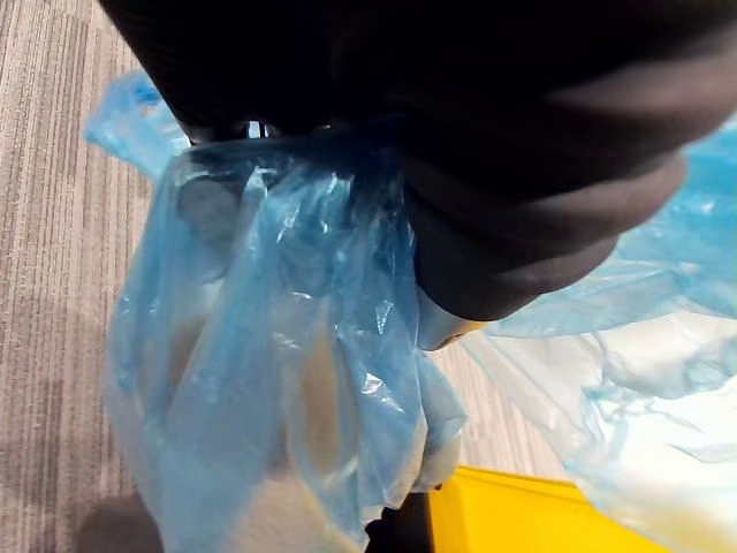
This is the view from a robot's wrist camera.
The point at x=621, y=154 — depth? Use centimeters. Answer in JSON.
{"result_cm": 5.1}
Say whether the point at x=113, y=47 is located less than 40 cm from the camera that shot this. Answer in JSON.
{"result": false}
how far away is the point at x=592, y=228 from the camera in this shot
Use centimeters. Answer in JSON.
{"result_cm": 7.1}
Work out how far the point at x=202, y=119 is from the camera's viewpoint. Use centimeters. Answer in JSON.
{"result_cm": 8.2}
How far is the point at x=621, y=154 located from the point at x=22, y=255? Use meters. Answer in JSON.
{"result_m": 0.667}
